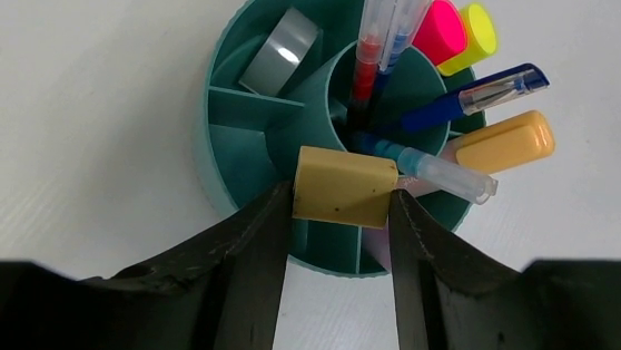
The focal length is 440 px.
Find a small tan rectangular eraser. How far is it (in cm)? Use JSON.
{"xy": [342, 187], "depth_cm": 14.2}
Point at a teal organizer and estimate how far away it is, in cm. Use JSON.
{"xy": [250, 136], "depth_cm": 24.4}
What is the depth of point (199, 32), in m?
0.27
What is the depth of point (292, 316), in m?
0.27
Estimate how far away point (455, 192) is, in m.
0.16
